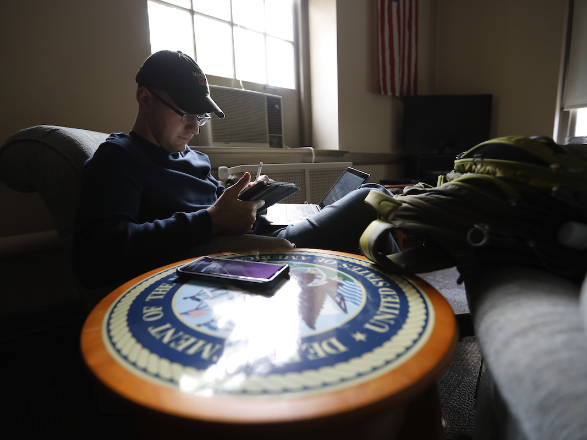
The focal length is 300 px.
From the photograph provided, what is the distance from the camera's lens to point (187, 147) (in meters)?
1.28

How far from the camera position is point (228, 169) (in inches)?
67.2

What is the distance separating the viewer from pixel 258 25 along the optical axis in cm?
230

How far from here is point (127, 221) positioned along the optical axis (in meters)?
0.77

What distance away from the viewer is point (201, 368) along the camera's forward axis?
1.09ft

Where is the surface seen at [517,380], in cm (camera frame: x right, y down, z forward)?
(22, 15, 30)

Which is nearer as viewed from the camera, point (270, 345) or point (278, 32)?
point (270, 345)

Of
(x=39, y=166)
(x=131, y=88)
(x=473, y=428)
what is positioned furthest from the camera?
(x=131, y=88)

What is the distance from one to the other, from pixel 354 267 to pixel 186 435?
0.42 m

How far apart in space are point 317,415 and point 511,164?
0.53 metres

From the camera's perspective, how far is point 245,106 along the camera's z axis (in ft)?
6.79

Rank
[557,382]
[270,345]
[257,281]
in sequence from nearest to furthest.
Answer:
[557,382] → [270,345] → [257,281]

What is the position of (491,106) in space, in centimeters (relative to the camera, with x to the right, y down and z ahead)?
(187, -107, 298)

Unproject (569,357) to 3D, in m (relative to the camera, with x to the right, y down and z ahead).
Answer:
(0.25, 0.12, 0.29)

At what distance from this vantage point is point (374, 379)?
319mm

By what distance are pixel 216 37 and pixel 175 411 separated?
2.34 metres

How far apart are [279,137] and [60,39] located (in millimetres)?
1403

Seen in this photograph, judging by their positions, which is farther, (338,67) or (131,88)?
(338,67)

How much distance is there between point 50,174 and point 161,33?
141cm

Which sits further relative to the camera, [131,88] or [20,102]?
[131,88]

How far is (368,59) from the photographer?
8.88 ft

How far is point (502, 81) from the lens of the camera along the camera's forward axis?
3006 mm

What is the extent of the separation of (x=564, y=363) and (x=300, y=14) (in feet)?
9.45
